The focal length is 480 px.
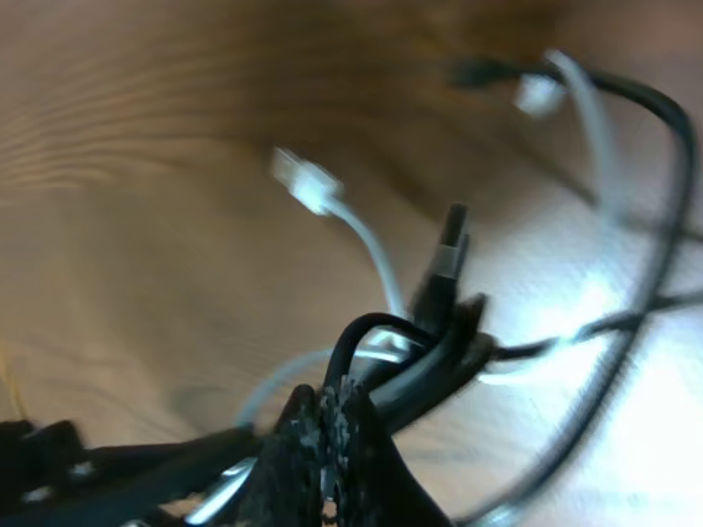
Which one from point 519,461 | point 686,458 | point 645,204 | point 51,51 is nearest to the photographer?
point 645,204

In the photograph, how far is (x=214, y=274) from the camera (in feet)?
1.117

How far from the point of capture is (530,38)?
0.607 feet

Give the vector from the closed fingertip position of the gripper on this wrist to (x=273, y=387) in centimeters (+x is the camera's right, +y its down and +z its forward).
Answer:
(-5.0, 5.6, 24.9)

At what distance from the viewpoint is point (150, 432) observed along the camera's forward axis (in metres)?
0.491

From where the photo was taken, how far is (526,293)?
218mm

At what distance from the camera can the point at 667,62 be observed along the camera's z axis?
16.6 centimetres

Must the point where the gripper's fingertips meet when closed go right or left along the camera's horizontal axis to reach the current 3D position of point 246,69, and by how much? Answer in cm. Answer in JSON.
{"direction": "left", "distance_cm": 5.2}

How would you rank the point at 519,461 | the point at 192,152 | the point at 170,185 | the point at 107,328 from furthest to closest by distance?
the point at 107,328 → the point at 170,185 → the point at 192,152 → the point at 519,461

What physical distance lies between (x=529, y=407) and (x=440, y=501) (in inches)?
3.72

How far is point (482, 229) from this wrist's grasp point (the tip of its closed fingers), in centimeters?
15.0

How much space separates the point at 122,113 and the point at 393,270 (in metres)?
0.243

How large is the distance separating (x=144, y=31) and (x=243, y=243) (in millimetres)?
154

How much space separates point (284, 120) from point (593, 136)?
15.3 cm

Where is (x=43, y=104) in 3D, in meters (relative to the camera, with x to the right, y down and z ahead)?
(-0.277, -0.143, 0.404)

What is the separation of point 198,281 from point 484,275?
0.220 metres

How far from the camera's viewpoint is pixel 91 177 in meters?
0.396

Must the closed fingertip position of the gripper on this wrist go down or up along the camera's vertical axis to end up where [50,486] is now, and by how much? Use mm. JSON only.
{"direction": "down", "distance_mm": 37}

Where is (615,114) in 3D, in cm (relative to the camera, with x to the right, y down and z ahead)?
(9.6, -5.4, 17.8)

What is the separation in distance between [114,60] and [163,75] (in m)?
0.056

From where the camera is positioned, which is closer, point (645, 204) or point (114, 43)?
point (645, 204)

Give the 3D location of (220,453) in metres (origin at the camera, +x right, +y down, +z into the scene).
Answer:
(-0.038, 0.055, 0.135)

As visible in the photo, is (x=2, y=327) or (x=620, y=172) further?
(x=2, y=327)

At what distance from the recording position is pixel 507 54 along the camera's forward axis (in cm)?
19.1

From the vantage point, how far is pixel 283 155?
0.886ft

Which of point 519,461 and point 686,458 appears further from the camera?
point 519,461

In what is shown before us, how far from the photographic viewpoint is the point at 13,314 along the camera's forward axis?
0.627 m
